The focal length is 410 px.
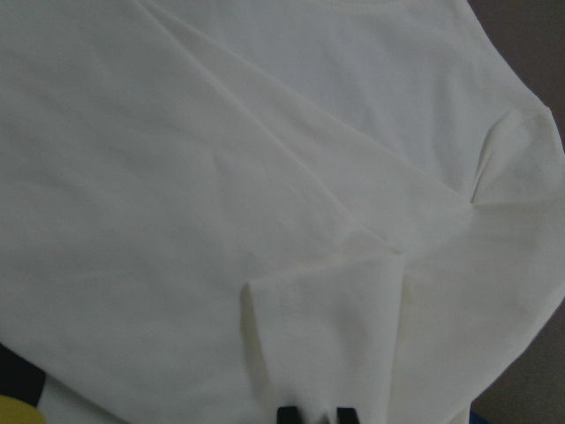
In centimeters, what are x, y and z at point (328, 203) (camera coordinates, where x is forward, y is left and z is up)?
(19.8, -2.2, 0.3)

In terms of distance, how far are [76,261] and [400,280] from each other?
14.0 cm

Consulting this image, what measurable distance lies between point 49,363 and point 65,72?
0.364 feet

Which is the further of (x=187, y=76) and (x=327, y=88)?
(x=327, y=88)

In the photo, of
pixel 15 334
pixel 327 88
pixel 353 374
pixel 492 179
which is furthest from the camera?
pixel 492 179

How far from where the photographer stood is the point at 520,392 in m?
0.225

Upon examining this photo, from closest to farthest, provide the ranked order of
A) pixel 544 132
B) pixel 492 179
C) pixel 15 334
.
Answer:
1. pixel 15 334
2. pixel 492 179
3. pixel 544 132

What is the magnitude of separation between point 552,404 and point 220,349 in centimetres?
19.9

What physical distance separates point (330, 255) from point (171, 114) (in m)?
0.095

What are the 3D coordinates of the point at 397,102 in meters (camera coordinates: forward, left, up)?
(0.230, -0.064, 0.061)

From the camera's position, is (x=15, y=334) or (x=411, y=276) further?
(x=411, y=276)

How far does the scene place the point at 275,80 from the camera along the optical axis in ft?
0.662

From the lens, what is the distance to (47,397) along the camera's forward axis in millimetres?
142

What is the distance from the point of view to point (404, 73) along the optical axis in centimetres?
23.6

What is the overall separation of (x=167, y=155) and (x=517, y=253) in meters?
0.172

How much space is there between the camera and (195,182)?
17.4 cm

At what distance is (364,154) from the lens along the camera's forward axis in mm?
214

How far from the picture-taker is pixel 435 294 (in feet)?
0.662

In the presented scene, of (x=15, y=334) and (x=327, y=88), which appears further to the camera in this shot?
(x=327, y=88)

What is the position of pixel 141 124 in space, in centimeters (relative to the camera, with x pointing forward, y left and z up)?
(17.1, 5.9, 3.6)

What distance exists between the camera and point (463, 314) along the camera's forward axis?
194 mm

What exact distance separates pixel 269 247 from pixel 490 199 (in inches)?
5.73

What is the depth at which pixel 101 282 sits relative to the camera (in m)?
0.152
